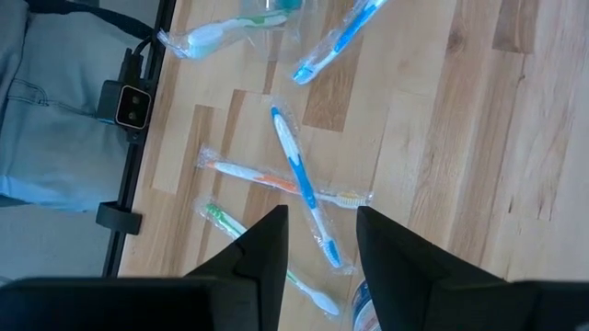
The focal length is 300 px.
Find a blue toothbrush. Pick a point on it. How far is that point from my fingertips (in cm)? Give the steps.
Where the fingertips would meet: pixel (323, 217), depth: about 10.9 cm
Blue toothbrush: pixel (328, 244), depth: about 32.6 cm
Ahead = object depth - fingertip depth = 32.6 - 10.9 = 21.7 cm
Right of the fingertips: about 2.6 cm
Down from the fingertips: about 6.6 cm
Total distance = sqrt(ahead^2 + right^2 + down^2) = sqrt(21.7^2 + 2.6^2 + 6.6^2) = 22.8 cm
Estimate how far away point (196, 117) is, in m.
0.356
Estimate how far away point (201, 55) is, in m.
0.358
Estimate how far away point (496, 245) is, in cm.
30.1
